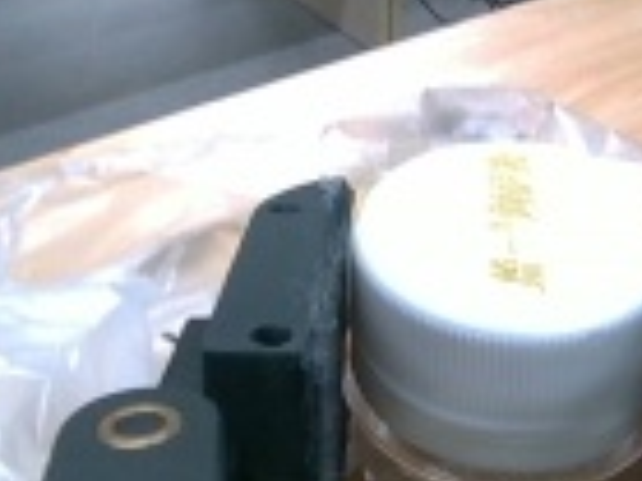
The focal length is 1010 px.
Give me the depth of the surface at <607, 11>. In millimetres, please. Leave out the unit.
653
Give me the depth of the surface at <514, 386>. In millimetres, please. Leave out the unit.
84
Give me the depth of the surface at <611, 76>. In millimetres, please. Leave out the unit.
586
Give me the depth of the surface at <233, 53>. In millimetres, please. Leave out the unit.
1904
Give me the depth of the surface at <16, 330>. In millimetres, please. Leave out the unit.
307
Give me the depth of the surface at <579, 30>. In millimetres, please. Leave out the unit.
635
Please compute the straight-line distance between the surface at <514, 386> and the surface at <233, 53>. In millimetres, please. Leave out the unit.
1864
